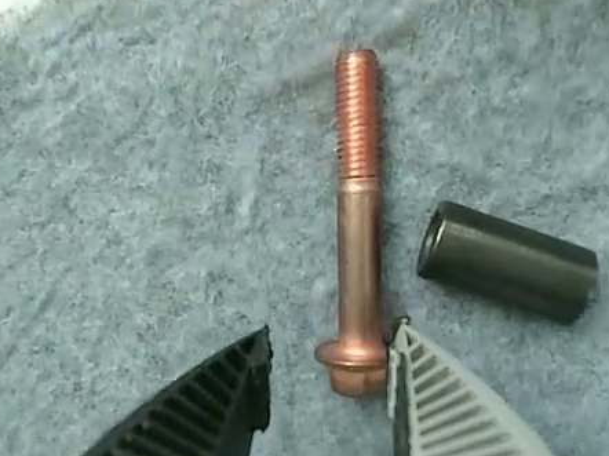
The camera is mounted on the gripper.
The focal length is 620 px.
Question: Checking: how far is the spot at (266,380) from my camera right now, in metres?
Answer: about 0.121 m

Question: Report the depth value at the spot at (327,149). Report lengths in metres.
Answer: about 0.145 m

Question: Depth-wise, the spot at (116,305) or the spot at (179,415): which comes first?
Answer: the spot at (179,415)

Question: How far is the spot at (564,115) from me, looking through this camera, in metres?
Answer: about 0.138 m

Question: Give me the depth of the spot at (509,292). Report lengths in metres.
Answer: about 0.131 m

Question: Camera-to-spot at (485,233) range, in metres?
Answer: about 0.129 m

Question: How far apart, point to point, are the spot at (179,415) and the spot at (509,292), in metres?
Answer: about 0.072 m

